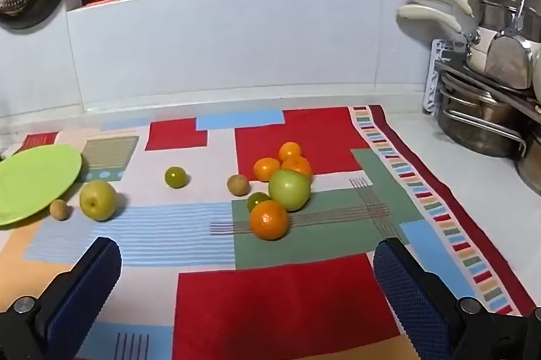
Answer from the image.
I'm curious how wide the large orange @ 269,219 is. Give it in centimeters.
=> Approx. 4.1 cm
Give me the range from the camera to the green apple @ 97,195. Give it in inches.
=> Approx. 12.9 in
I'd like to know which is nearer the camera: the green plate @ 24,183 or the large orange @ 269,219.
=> The large orange
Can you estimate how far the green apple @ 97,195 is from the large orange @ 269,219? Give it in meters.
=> Approx. 0.200 m
